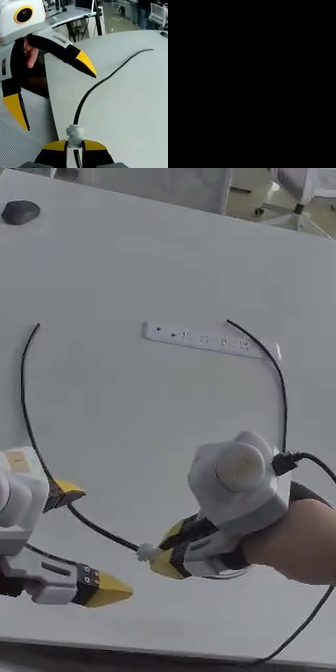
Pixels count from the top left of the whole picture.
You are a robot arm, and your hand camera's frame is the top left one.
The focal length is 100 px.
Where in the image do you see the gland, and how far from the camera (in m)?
(75,134), 0.106 m

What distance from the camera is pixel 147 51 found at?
0.401 meters

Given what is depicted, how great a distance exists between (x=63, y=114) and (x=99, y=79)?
0.165 metres

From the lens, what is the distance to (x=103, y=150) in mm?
73

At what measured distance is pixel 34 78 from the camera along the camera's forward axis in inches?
24.07

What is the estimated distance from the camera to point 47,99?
0.326m

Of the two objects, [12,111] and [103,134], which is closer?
[12,111]

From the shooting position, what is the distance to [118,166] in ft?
0.149

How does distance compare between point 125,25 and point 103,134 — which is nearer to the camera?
point 103,134

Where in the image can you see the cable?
(92, 88)

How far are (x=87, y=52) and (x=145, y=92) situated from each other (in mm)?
297

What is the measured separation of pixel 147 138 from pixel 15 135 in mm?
344

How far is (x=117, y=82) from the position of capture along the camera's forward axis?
1.020 ft

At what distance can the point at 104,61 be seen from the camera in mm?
379

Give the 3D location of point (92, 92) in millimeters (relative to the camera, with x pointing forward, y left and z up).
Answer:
(299, -26, -27)

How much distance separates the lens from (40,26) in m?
0.120

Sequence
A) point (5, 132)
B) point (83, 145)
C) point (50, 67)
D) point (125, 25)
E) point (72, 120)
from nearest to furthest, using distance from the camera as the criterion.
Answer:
point (83, 145), point (5, 132), point (72, 120), point (50, 67), point (125, 25)

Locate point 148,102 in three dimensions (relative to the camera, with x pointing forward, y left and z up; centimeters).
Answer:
(24.8, -20.2, -5.1)

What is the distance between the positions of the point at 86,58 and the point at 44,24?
0.090 m
